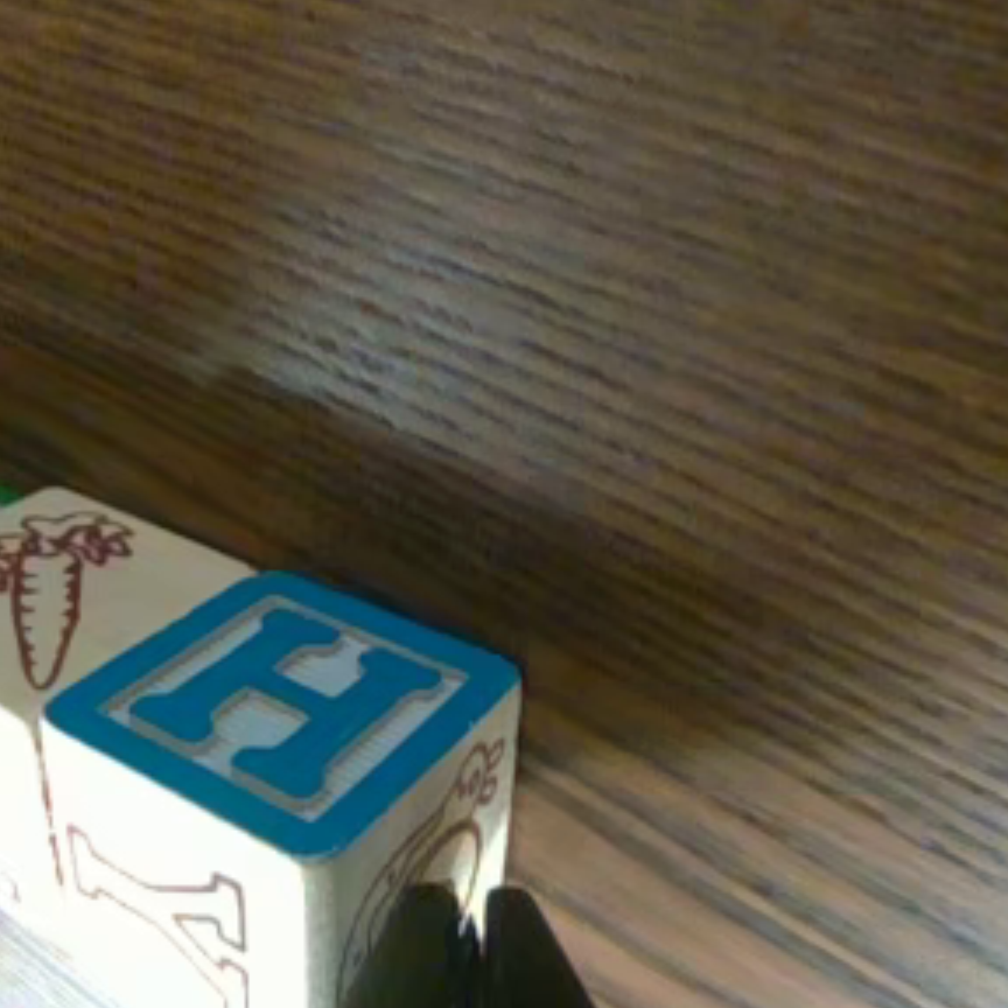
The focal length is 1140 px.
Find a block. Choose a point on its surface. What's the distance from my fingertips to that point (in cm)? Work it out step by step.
Where the fingertips would meet: pixel (460, 941), depth ≈ 9.5 cm
Block: pixel (281, 750), depth ≈ 8.9 cm
Forward = object depth − fingertip depth = 8.9 − 9.5 = -0.6 cm
Right of the fingertips ≈ -1.4 cm
Down from the fingertips ≈ -1.7 cm
Total distance = √(forward² + right² + down²) = √((-0.6)² + (-1.4)² + (-1.7)²) = 2.3 cm
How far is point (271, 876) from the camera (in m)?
0.080
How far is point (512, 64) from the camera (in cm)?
8.1
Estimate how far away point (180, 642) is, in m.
0.101
